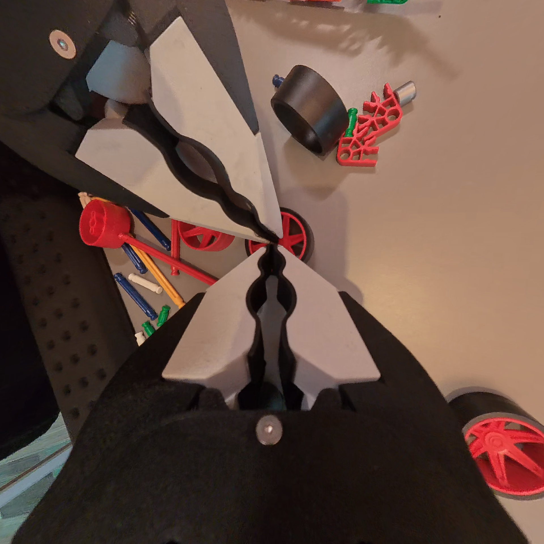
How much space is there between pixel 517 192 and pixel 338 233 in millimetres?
93

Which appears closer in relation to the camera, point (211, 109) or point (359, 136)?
point (211, 109)

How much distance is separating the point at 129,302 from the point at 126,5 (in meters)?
0.192

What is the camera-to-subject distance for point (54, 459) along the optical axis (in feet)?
3.916

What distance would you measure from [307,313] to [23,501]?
3.416 m

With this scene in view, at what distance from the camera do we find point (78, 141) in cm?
8.6

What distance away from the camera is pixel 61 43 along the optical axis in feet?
0.217

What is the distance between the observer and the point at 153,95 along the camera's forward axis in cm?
8.1

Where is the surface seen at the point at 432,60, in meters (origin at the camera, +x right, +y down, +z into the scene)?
(0.091, -0.120, 0.130)

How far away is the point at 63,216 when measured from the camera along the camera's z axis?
204mm

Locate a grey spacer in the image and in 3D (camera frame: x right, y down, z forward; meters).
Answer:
[406, 91], at (0.075, -0.100, 0.127)

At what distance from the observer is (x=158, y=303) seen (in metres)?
0.196

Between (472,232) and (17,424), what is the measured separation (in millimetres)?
394

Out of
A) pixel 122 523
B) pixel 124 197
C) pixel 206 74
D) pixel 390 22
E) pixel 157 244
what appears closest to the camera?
pixel 122 523

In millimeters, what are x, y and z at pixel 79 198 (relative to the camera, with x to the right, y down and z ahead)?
(-177, -68, 210)

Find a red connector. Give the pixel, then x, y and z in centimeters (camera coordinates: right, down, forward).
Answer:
[371, 129], at (6.1, -8.8, 14.1)

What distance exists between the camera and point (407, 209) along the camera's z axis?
0.449 ft

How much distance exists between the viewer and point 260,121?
0.533 ft

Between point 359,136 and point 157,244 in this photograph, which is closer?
point 359,136

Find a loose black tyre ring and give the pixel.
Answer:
[309, 110]

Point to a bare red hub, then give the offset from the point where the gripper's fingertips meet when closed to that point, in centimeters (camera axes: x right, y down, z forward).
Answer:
(203, 235), offset (-5.1, -1.2, 1.5)
